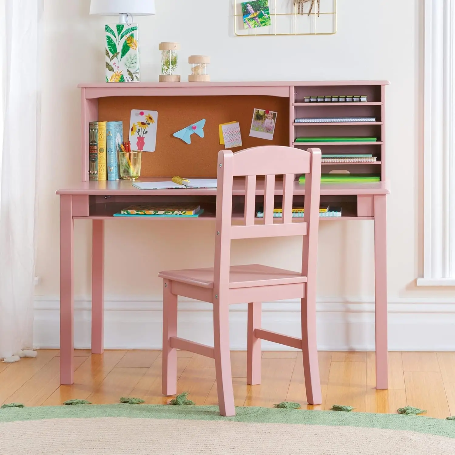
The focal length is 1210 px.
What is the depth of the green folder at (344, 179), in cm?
484.9
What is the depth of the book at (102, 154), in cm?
507.8
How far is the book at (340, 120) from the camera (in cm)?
483.8
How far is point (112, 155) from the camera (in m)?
5.099
